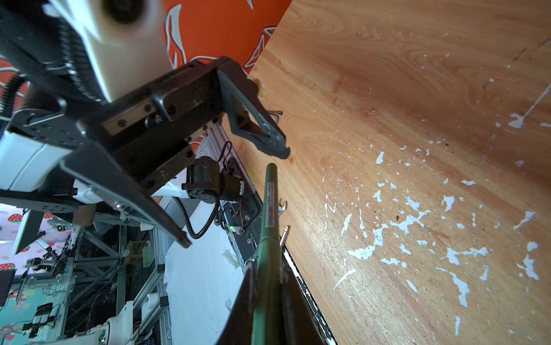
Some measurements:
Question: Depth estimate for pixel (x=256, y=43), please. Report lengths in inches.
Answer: 24.8 inches

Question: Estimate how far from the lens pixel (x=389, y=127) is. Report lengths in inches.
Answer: 12.0 inches

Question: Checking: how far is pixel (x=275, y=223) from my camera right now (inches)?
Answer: 4.8 inches

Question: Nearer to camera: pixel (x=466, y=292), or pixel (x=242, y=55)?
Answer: Pixel (x=466, y=292)

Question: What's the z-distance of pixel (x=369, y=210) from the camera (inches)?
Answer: 11.8 inches

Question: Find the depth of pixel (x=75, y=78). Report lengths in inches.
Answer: 6.0 inches

